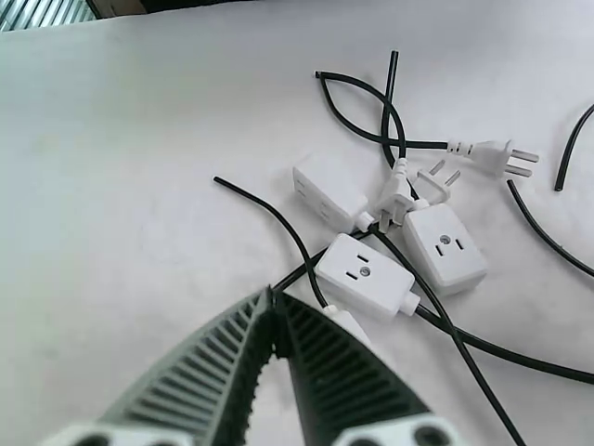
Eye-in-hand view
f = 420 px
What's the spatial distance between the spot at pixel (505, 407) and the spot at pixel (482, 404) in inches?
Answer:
0.4 in
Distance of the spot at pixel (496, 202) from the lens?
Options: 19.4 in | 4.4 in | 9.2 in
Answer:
9.2 in
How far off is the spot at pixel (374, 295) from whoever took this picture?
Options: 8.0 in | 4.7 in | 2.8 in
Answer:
8.0 in
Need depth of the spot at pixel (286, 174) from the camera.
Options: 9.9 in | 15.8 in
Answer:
9.9 in
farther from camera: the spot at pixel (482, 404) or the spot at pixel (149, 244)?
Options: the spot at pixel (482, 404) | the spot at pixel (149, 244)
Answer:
the spot at pixel (149, 244)
